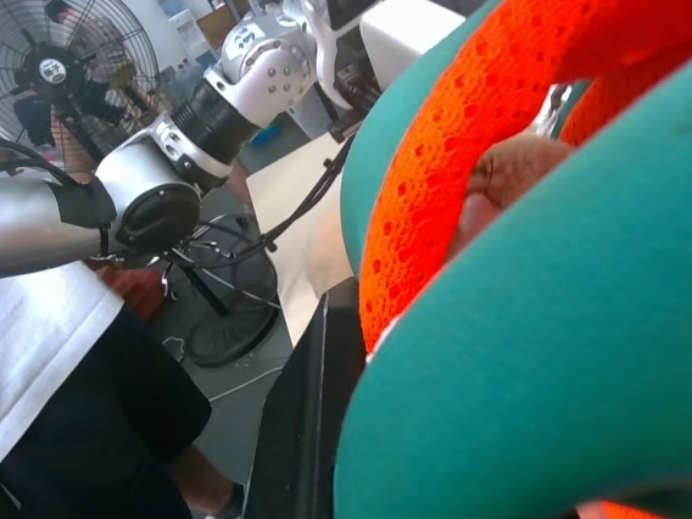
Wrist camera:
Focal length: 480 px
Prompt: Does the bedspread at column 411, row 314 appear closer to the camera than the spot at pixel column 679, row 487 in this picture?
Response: No bedspread in view, so I can't say.

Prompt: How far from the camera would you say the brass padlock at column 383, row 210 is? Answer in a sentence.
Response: I can't find the brass padlock in this picture.

